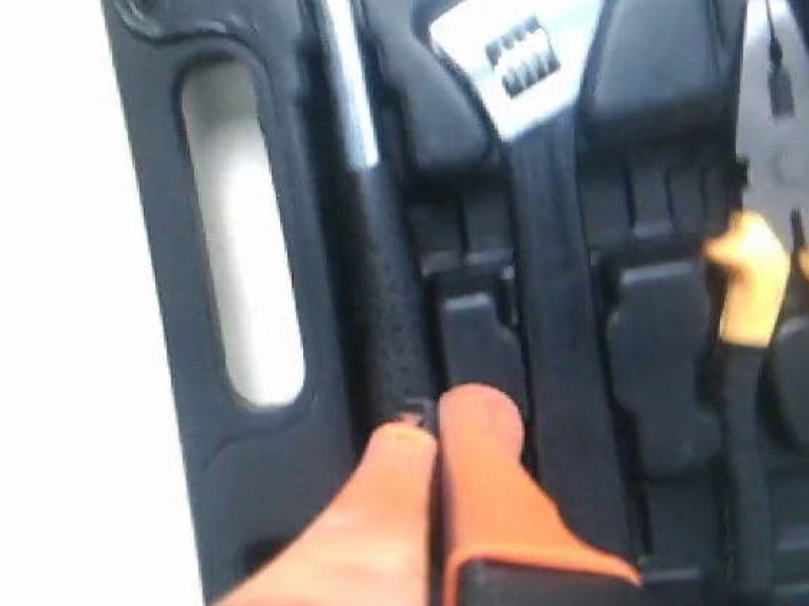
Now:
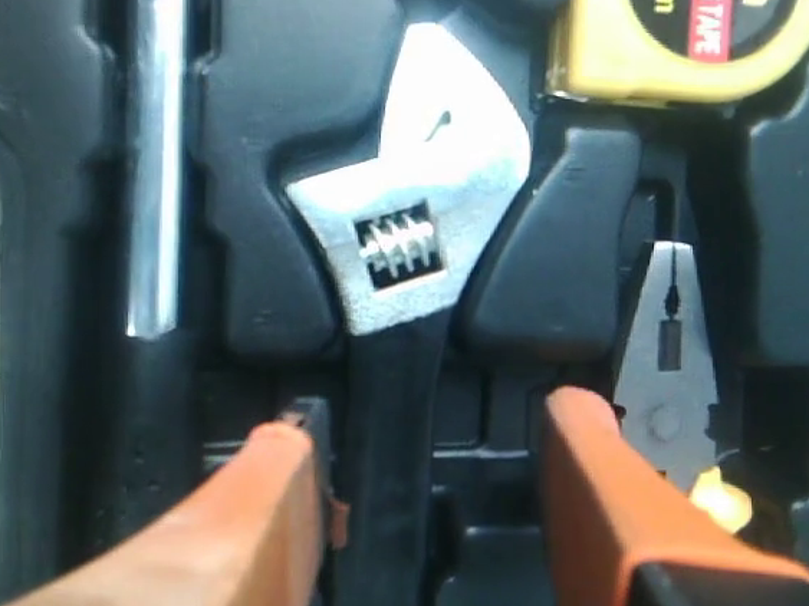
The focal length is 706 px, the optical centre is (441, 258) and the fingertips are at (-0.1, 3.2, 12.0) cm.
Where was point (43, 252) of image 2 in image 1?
[287, 118]
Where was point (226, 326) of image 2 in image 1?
[412, 151]
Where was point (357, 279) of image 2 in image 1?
[496, 94]
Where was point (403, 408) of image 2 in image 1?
[552, 189]
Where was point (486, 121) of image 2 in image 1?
out of view
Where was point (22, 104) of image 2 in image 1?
[252, 18]
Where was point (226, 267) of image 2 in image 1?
[403, 108]
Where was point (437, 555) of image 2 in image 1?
[604, 306]
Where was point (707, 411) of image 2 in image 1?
out of view
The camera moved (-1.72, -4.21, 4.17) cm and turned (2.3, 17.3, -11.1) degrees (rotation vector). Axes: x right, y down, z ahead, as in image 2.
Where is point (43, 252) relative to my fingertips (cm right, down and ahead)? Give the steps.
In image 1: (287, 118)
Lens distortion: small
With the camera's turn undone = (287, 118) rotated by (-2.3, -17.3, 11.1) degrees = (76, 81)
Parallax in y = 81 - 252 = -171 px
Pixels from centre = 81 - 258 = -177 px
Depth = (focal length * move down - pixels from centre * move ahead) / parallax = (706 * (-4.21) - (-177) * 4.17) / (-171) = (-2972.26 - (-738.09)) / (-171) = -2234.17 / (-171) = 13.1 cm
Right of the camera = (x - centre x) * depth / focal length = (43 - 441) * 13.1 / 706 = -7.4 cm
Down from the camera = (y - centre y) * depth / focal length = (252 - 258) * 13.1 / 706 = -0.1 cm
Offset = (right, down, depth) - fingertips = (-7.4, -0.1, 13.1) - (-0.1, 3.2, 12.0) = (-7.3, -3.3, 1.1) cm
Would the fingertips close on that exact spot? no
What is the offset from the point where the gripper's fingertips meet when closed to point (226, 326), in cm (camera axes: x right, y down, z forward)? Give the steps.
In image 1: (412, 151)
Lens distortion: small
With the camera's turn undone = (412, 151) rotated by (-2.3, -17.3, 11.1) degrees = (211, 150)
Parallax in y = 150 - 326 = -176 px
Pixels from centre = 150 - 258 = -108 px
Depth = (focal length * move down - pixels from centre * move ahead) / parallax = (706 * (-4.21) - (-108) * 4.17) / (-176) = (-2972.26 - (-450.36)) / (-176) = -2521.9 / (-176) = 14.3 cm
Right of the camera = (x - centre x) * depth / focal length = (226 - 441) * 14.3 / 706 = -4.4 cm
Down from the camera = (y - centre y) * depth / focal length = (326 - 258) * 14.3 / 706 = 1.4 cm
Offset = (right, down, depth) - fingertips = (-4.4, 1.4, 14.3) - (-0.1, 3.2, 12.0) = (-4.3, -1.8, 2.3) cm
Would the fingertips close on that exact spot? no
